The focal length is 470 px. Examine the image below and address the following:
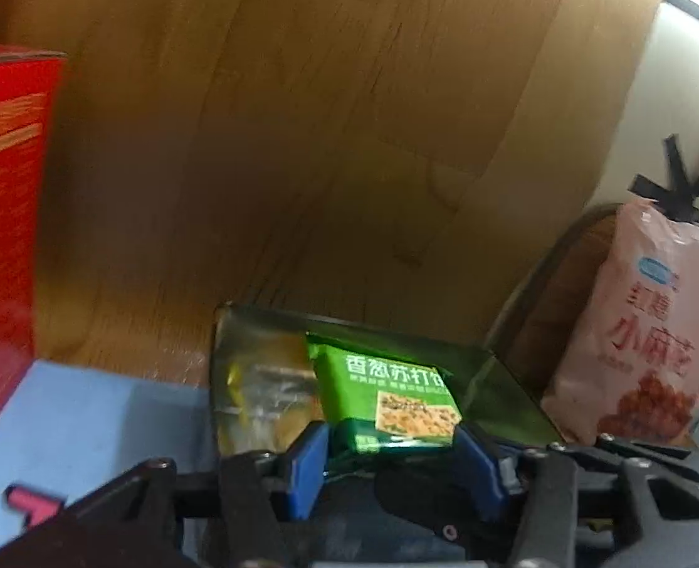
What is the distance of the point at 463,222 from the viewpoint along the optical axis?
318mm

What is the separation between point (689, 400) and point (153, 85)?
487 mm

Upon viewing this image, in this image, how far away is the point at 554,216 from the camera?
0.32m

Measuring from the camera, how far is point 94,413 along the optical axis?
0.25m

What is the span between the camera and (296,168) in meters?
0.28

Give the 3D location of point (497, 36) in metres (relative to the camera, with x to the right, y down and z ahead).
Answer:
(0.087, -0.156, 0.250)

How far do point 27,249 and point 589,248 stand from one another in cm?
41.4

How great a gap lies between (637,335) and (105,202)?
0.40 meters

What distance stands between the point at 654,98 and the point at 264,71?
0.31m

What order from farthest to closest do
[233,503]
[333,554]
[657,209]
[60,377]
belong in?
[657,209], [60,377], [333,554], [233,503]

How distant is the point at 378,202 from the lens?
0.988 feet

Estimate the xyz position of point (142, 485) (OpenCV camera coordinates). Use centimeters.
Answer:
(-4.6, 4.2, 8.7)

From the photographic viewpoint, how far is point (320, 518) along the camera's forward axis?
0.19 metres

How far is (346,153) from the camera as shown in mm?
280

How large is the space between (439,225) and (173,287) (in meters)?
0.19

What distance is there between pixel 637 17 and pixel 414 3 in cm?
17.7

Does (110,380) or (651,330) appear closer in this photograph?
(110,380)

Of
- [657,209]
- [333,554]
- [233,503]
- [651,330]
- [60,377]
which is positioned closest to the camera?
[233,503]

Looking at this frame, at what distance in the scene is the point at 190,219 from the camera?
28.8cm

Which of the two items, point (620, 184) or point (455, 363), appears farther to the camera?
point (620, 184)

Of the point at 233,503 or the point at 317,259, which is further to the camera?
the point at 317,259

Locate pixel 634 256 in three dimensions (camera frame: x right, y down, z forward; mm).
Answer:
(222, -25, 318)

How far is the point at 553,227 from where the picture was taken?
0.33 metres
